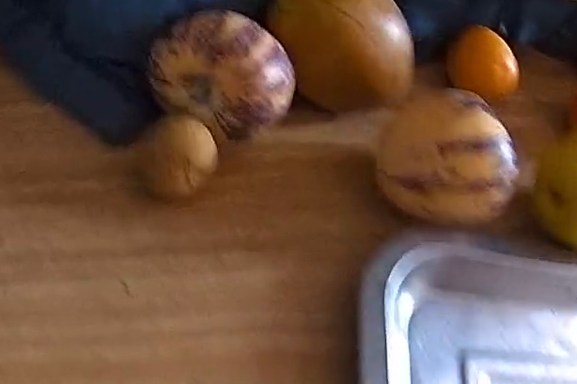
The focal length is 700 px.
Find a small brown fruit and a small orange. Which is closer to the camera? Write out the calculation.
Small brown fruit: pixel (179, 153), depth ≈ 24.0 cm
Small orange: pixel (481, 64), depth ≈ 29.2 cm
Compare the depths: 24.0 < 29.2
Closer: small brown fruit
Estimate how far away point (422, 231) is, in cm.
25.1
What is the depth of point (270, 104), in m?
0.244
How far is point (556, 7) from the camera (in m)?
0.307
